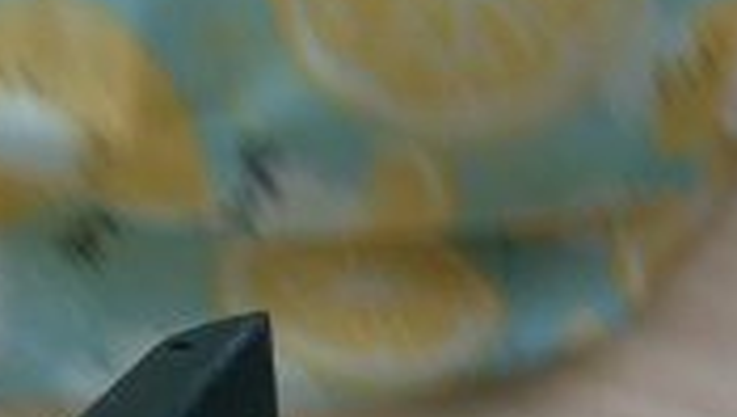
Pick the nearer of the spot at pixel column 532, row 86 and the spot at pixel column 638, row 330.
The spot at pixel column 532, row 86

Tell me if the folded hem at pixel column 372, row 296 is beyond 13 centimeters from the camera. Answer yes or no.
Yes

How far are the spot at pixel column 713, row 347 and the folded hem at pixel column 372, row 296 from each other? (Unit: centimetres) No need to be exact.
7 centimeters

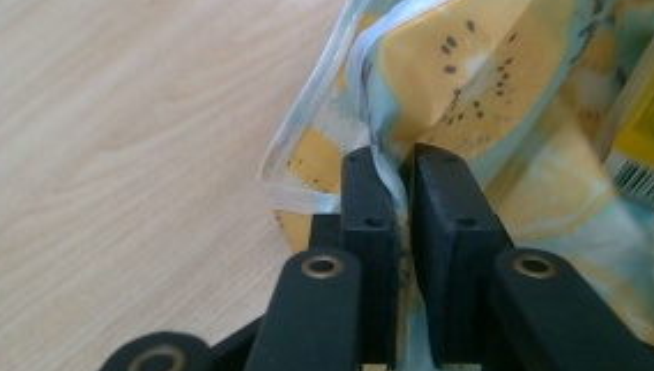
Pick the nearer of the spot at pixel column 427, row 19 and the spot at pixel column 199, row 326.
The spot at pixel column 427, row 19

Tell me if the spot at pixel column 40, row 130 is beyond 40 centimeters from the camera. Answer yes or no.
No

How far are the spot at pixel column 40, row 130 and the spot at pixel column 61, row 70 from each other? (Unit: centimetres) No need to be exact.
3 centimeters

